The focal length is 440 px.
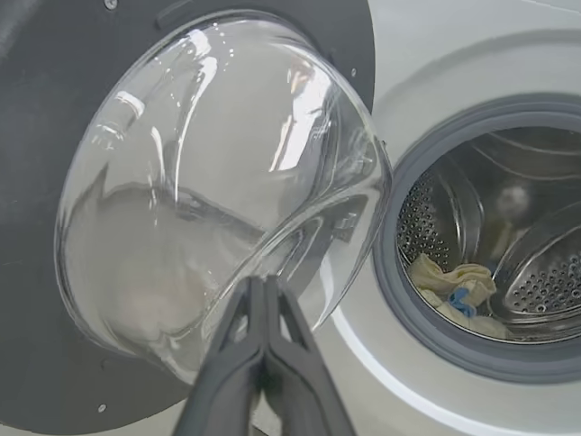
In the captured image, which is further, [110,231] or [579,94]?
[579,94]

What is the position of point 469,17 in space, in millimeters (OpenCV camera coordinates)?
(183, -205, 459)

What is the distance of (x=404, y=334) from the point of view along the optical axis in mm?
595

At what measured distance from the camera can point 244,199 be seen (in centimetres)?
27.9

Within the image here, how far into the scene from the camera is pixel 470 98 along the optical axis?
1.632 ft

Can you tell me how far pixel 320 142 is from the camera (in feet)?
1.00

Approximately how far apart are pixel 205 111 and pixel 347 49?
17.5 centimetres

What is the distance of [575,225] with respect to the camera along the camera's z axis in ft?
2.42

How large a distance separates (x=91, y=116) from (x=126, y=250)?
8.3 centimetres

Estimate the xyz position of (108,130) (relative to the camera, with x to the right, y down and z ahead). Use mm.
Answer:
(-101, -49, 238)

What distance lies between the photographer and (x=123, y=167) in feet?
0.81

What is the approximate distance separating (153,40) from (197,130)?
2.15 inches

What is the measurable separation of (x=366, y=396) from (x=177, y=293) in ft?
1.42

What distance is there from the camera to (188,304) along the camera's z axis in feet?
0.93

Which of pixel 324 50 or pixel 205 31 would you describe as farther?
pixel 324 50

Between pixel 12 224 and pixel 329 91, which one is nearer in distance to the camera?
pixel 12 224

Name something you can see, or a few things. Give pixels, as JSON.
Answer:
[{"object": "glass bowl", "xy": [218, 179]}]

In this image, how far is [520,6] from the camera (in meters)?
0.44
